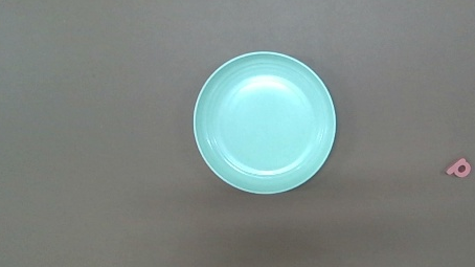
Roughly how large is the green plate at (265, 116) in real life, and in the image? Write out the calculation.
True size ~ 19.5 cm
Edges: (264, 52), (264, 193)
Size in pixels = 193 - 52 = 141 px
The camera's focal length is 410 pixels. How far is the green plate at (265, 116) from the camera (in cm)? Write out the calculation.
Depth = focal length * true size / size in pixels = 410 * 19.5 / 141 = 56.7 cm
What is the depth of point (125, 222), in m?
0.61
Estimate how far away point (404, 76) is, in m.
0.58
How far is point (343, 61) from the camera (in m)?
0.58
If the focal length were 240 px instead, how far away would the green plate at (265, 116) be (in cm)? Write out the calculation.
Depth = focal length * true size / size in pixels = 240 * 19.5 / 141 = 33.2 cm
